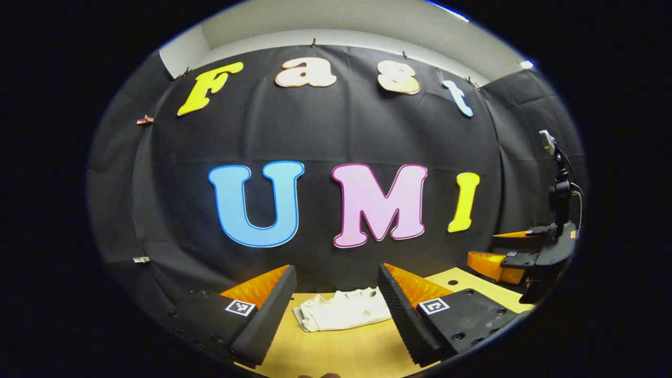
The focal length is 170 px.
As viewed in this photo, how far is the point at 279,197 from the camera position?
0.505m

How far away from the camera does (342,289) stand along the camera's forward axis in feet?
1.927

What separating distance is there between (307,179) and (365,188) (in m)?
0.183

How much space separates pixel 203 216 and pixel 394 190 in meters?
0.696

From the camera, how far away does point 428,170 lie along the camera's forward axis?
1.775 ft

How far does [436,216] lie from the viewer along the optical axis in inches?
21.82

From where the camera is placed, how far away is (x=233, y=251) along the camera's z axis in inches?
20.03

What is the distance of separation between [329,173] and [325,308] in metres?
0.565

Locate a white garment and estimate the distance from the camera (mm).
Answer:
(343, 310), 481 mm

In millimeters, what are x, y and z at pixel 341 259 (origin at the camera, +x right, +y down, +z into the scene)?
(22, 264, 547)

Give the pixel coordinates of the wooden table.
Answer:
(336, 352)

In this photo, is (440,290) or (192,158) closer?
(440,290)

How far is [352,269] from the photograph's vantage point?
22.07 inches

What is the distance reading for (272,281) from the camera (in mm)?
98

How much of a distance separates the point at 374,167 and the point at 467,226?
1.803ft

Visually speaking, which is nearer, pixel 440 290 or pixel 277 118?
pixel 440 290

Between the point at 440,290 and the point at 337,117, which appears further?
the point at 337,117

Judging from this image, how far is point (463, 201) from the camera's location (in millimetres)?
562

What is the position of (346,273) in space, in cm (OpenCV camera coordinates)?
(4.4, 34.6, 56.5)
